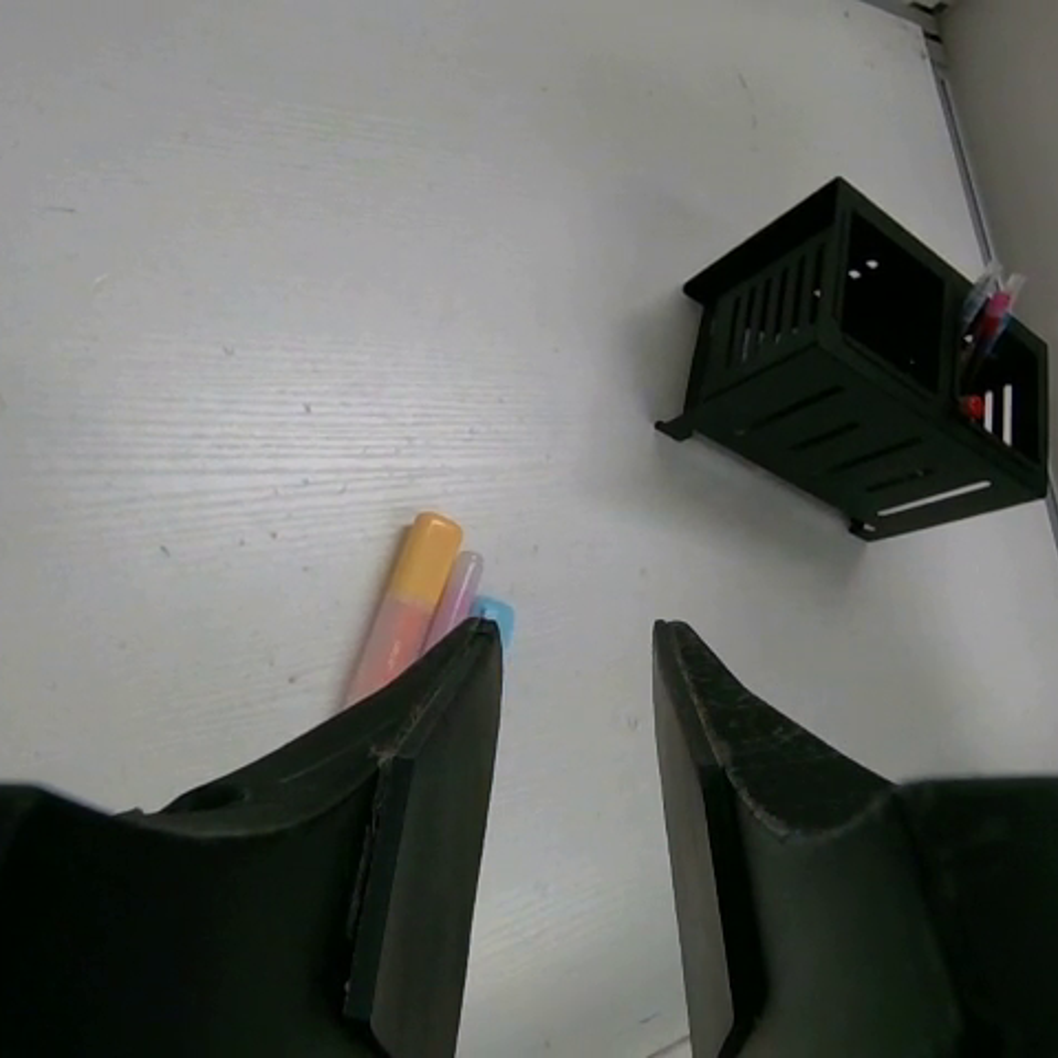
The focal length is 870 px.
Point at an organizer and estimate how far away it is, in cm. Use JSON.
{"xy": [845, 364], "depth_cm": 40.4}
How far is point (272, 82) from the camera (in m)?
0.41
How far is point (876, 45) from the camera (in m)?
0.72
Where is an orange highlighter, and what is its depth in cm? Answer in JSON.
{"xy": [408, 600], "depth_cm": 38.5}
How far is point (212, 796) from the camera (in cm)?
7.4
